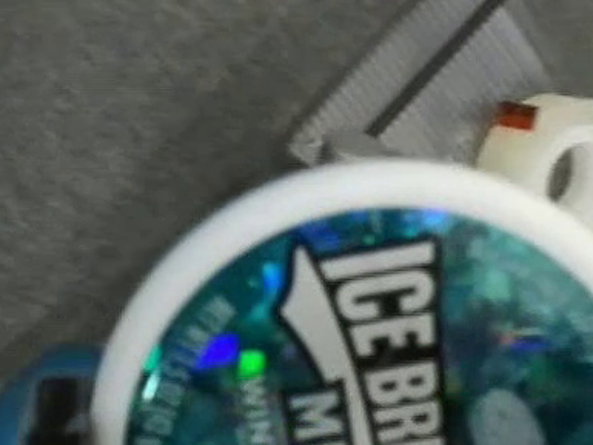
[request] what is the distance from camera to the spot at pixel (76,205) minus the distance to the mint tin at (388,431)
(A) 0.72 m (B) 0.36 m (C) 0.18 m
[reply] C
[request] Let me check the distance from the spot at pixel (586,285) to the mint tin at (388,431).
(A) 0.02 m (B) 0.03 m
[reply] B
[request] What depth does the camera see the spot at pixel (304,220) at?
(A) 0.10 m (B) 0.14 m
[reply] B
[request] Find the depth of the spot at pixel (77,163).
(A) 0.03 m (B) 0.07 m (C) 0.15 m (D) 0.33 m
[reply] D
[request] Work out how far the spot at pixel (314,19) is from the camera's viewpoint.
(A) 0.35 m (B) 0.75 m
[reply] A
